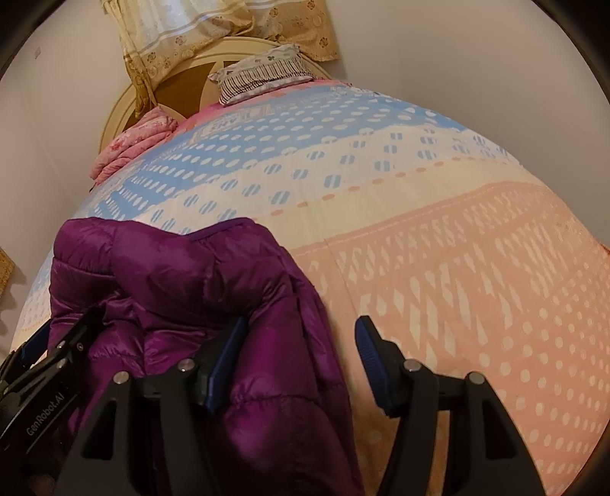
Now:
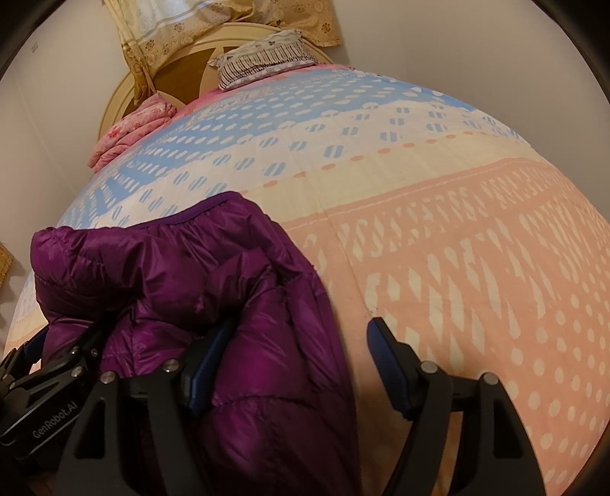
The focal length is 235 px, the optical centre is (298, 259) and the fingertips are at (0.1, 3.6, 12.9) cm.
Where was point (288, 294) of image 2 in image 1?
[300, 300]
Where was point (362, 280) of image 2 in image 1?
[356, 299]
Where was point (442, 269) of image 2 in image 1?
[421, 290]
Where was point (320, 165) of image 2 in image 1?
[321, 195]
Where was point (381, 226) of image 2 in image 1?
[373, 253]
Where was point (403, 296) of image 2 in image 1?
[389, 312]
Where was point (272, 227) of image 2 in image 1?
[282, 249]
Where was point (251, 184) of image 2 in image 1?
[259, 212]
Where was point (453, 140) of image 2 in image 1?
[441, 168]
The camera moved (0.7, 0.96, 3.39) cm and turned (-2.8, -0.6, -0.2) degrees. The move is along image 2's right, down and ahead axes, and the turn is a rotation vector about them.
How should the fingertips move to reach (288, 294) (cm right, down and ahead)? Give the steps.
Same point in image 1: (300, 300)
Lens distortion: small
Corrected for the turn = (300, 300) rotated by (2.8, 0.6, 0.2) degrees = (302, 288)
Shift in x = 302 - 288 = 14 px
Pixels from centre = 302 - 298 = 4 px
Depth = (focal length * move right - pixels from centre * move ahead) / shift = (235 * 0.7 - 4 * 3.39) / 14 = (164.5 - 13.56) / 14 = 150.94 / 14 = 10.8 cm
Right of the camera = (x - centre x) * depth / focal length = (288 - 298) * 10.8 / 235 = -0.5 cm
Down from the camera = (y - centre y) * depth / focal length = (294 - 259) * 10.8 / 235 = 1.6 cm
Offset = (right, down, depth) - fingertips = (-0.5, 1.6, 10.8) - (0.1, 3.6, 12.9) = (-0.6, -2.0, -2.1) cm
Between the fingers? no
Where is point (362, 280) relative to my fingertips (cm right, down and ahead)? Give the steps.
Same point in image 1: (356, 299)
Lens distortion: small
Corrected for the turn = (356, 299) rotated by (2.8, 0.6, 0.2) degrees = (358, 288)
Shift in y = 288 - 280 = 8 px, too small to triangulate
Estimated depth: about 13.4 cm
Right of the camera: about 3.8 cm
Down from the camera: about 1.3 cm
Offset = (right, down, depth) - fingertips = (3.8, 1.3, 13.4) - (0.1, 3.6, 12.9) = (3.7, -2.3, 0.5) cm
Between the fingers? no
